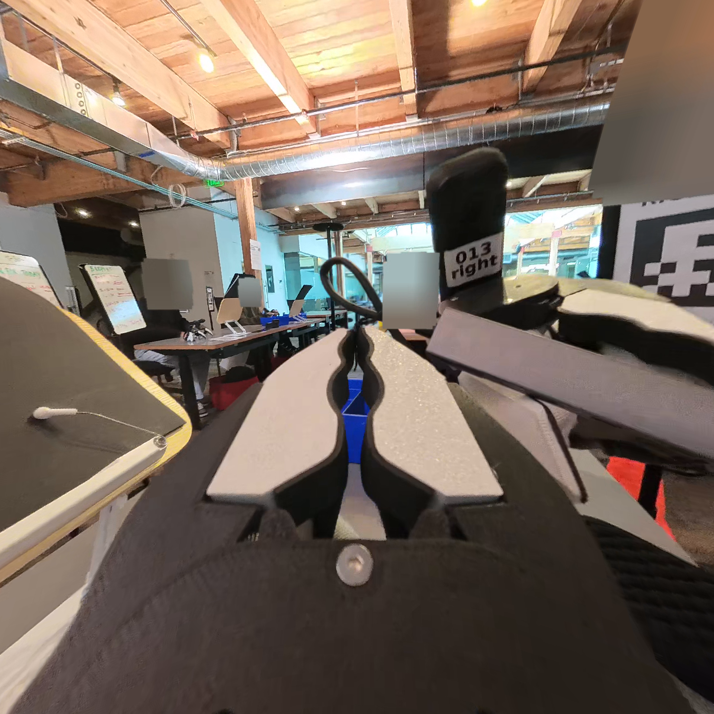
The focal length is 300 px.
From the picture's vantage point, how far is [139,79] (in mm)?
2859

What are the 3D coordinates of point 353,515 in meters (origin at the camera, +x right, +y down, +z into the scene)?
(-0.004, 0.224, 0.424)

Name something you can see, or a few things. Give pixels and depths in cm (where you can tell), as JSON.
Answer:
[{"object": "blue bin", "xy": [353, 409]}, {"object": "hub", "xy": [560, 370], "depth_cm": 10.6}]

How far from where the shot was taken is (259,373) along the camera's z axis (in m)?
3.486

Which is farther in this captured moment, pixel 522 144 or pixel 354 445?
pixel 522 144

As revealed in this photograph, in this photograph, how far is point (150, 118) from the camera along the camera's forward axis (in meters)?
3.731

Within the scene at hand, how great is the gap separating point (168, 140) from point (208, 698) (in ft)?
15.535

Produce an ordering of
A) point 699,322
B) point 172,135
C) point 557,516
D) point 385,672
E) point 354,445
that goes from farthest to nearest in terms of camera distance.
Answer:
point 172,135 > point 354,445 > point 699,322 > point 557,516 > point 385,672

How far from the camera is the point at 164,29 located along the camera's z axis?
8.930 feet

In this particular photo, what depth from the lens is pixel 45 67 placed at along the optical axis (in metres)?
2.346

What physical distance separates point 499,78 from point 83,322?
4636 mm

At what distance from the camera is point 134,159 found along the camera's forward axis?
4.603 meters

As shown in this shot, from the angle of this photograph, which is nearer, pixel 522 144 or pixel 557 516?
pixel 557 516

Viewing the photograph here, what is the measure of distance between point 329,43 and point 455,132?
5.037ft

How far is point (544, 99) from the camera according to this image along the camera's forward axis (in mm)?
3288

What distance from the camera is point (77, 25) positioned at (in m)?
2.356

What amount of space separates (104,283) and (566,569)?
71.28 inches

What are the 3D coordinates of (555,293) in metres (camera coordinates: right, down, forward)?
(0.114, -0.036, 0.172)
